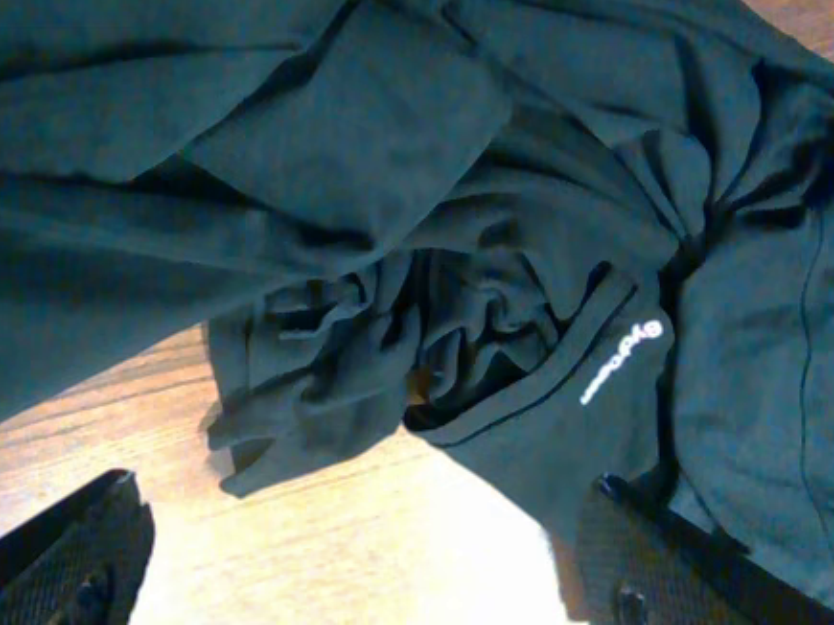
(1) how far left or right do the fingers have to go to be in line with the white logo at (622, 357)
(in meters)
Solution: right: 0.118m
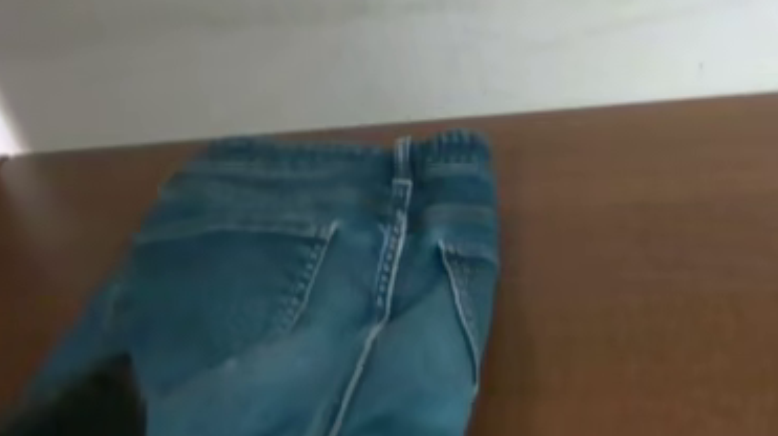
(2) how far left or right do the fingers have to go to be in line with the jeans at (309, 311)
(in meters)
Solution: left: 0.096m
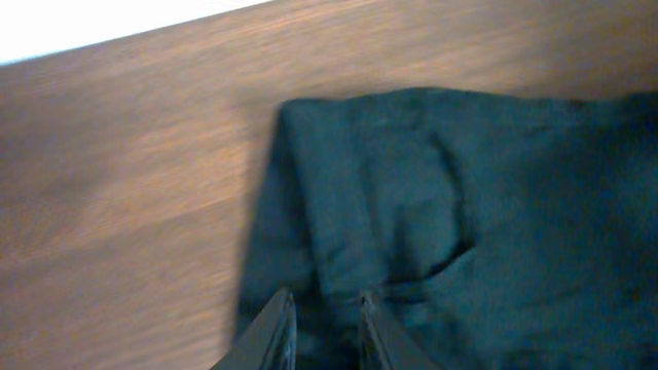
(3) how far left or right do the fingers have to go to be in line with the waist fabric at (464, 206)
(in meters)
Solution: right: 0.102m
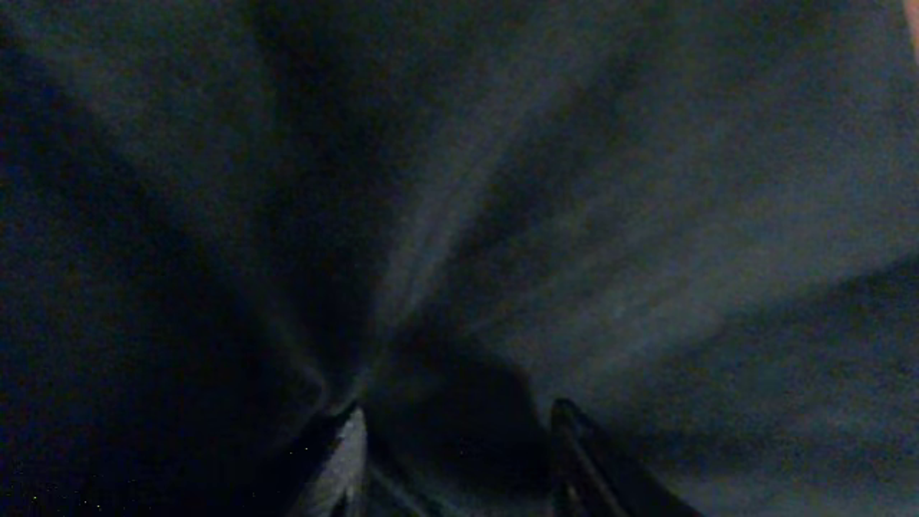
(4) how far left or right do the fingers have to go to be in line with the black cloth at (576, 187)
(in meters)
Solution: right: 0.029m
